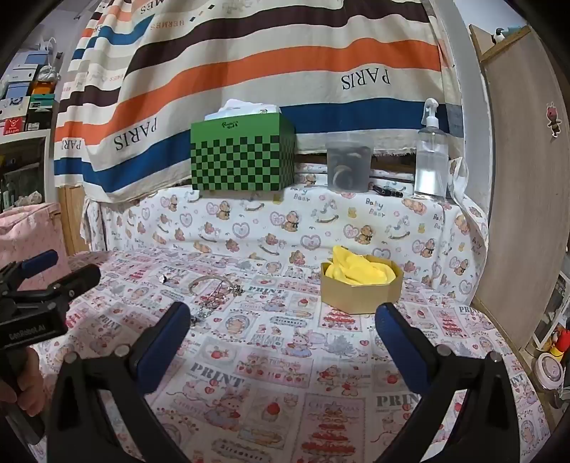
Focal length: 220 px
Query: Could you work out the distance between the spot at <202, 332> and the spot at <383, 318> in inches?
Result: 8.1 inches.
Query: Could you work out the distance between the spot at <293, 92> and the spot at <445, 250> in inches?
Result: 16.9 inches.
Query: Could you work out the distance between the spot at <402, 85> and the spot at <451, 152> in inches?
Result: 6.6 inches.
